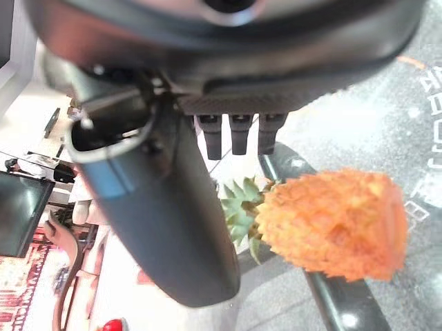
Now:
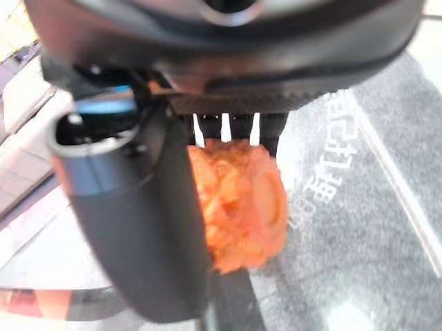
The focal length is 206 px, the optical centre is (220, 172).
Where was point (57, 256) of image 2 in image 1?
hidden
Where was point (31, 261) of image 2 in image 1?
hidden
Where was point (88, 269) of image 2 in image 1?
hidden
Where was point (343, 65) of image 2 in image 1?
on the gripper
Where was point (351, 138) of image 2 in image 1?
out of view
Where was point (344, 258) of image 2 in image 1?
out of view
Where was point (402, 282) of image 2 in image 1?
out of view
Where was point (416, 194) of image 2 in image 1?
out of view
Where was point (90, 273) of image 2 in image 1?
hidden
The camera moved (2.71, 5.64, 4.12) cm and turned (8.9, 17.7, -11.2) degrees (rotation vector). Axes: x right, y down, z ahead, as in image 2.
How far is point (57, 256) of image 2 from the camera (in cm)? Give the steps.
Same point in image 1: hidden, so can't triangulate
Estimated depth ~ 31.5 cm
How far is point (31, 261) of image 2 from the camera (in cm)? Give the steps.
Same point in image 1: hidden, so can't triangulate
Estimated depth ~ 35.6 cm
